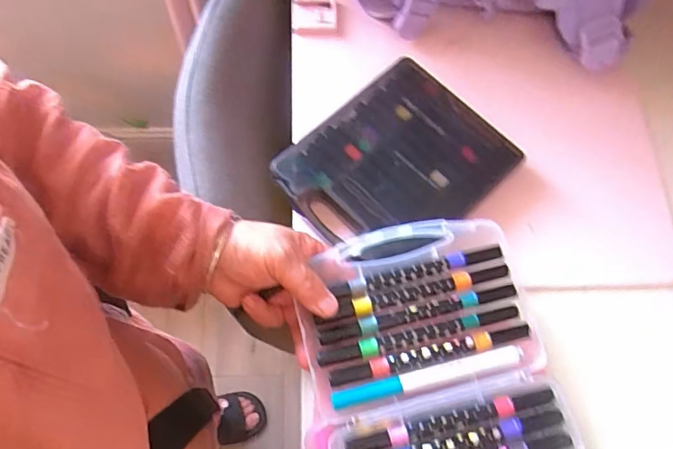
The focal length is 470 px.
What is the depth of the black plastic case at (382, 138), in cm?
38.7
